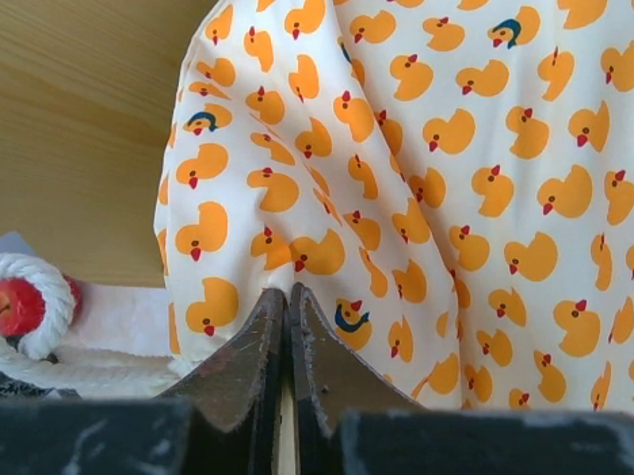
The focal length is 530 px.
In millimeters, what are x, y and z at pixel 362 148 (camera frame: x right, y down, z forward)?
(15, -29, 174)

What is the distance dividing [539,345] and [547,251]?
0.031 metres

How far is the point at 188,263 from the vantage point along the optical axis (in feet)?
0.461

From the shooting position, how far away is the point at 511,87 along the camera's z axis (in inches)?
6.67

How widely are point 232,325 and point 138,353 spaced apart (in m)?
0.363

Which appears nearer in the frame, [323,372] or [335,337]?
[323,372]

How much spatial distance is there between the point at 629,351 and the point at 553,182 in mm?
63

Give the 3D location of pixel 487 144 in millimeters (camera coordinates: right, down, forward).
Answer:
(53, -29, 168)

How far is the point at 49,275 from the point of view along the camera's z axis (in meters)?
0.125

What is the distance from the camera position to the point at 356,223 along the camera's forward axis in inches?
6.61

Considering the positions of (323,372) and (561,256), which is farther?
(561,256)

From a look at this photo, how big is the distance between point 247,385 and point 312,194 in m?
0.077

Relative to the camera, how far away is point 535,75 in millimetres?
169

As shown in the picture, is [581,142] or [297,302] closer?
[297,302]

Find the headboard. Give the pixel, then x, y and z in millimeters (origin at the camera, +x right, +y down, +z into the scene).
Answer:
[60,73], at (-109, -70, 220)

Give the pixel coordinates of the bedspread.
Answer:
(439,141)

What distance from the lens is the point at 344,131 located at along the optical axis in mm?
177

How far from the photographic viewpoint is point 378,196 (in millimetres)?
174

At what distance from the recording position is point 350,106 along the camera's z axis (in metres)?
0.172
